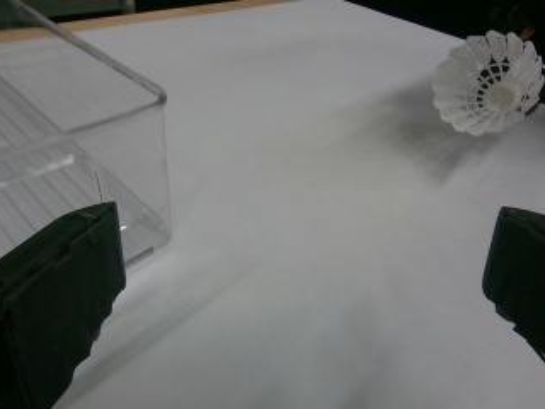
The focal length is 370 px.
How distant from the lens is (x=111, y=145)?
0.432ft

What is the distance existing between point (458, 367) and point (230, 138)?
0.644 ft

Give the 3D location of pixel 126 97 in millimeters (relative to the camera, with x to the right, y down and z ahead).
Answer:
(-62, -46, 157)

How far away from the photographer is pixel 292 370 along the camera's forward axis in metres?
0.15

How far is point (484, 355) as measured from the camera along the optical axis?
16.5cm

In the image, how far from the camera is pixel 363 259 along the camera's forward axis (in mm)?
198

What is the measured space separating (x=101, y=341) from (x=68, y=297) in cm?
9.4

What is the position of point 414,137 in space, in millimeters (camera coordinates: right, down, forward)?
(118, -56, 307)

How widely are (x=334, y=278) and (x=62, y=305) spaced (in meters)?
0.14

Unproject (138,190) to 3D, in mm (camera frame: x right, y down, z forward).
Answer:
(-55, -6, 152)

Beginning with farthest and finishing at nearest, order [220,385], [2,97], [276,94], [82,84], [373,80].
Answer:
[373,80] → [276,94] → [2,97] → [82,84] → [220,385]

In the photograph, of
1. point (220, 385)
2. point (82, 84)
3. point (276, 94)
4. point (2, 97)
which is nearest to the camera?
point (220, 385)

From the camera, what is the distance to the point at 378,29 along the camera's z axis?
1.752 feet

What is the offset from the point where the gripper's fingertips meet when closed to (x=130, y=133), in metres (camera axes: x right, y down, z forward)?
(-0.060, -0.033, 0.020)

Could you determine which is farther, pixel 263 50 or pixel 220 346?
pixel 263 50

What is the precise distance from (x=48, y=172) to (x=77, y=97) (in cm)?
8.3

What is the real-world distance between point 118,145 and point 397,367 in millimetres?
143

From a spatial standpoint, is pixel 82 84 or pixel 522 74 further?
pixel 522 74

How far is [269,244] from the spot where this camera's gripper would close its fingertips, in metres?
0.09

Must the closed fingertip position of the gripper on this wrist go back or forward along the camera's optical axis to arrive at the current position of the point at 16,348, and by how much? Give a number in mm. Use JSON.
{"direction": "back", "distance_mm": 59}

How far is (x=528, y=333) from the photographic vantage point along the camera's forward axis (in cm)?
7.6

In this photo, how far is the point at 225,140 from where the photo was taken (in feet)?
0.88

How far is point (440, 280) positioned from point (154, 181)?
15.1 centimetres

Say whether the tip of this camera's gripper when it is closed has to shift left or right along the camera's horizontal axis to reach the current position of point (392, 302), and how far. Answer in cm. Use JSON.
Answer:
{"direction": "right", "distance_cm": 5.0}

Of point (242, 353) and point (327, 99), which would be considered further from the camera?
point (327, 99)

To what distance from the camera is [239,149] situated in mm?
263

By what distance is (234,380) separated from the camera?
0.466ft
